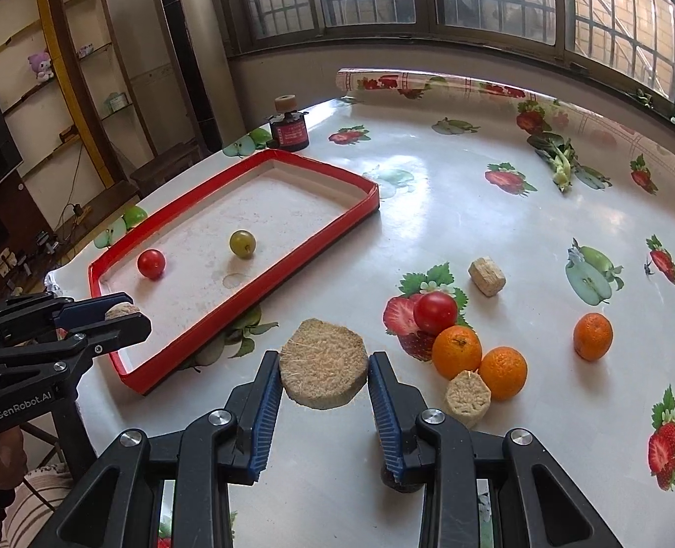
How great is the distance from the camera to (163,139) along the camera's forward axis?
1755 mm

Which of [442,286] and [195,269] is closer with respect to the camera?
[442,286]

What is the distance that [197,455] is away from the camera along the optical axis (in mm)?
59

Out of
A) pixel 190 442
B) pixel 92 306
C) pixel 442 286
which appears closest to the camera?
pixel 190 442

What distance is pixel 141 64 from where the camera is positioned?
138.3 centimetres

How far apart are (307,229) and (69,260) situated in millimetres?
1708

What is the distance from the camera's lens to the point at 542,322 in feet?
0.673

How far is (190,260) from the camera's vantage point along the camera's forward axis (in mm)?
300

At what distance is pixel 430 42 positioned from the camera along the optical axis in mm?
1006

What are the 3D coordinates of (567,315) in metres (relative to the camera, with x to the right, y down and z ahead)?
(0.198, 0.033, 0.205)

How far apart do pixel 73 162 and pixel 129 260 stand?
1917 mm

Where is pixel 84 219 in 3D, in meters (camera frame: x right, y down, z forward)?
(-1.565, -0.357, 1.386)

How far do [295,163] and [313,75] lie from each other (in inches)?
58.47

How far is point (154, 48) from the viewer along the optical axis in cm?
137.1

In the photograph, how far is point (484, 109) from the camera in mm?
489

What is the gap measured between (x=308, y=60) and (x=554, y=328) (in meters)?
1.786

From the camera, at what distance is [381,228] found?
0.301 m

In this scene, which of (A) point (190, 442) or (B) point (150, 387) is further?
(B) point (150, 387)

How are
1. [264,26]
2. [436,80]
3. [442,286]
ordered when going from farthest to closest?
1. [264,26]
2. [436,80]
3. [442,286]

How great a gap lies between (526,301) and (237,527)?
272mm

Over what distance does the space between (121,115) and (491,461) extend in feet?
7.419

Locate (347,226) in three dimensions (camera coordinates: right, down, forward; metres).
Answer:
(0.010, -0.045, 0.286)
